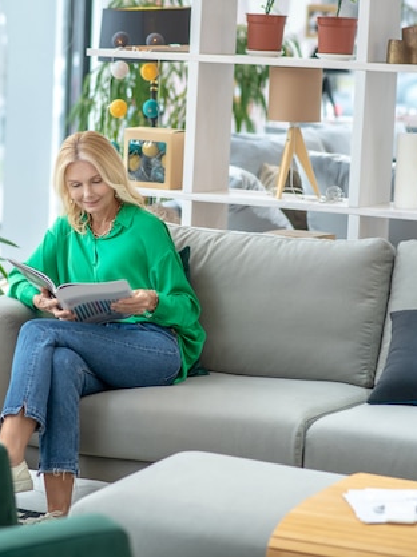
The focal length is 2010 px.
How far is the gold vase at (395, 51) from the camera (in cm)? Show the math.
Opposite edges: (396, 39), (396, 64)
Actual span: about 8.3 cm
Span in the image = 64 - 39 = 25 px
Depth = focal length * actual span / span in the image = 2010 * 8.3 / 25 = 667.3 cm
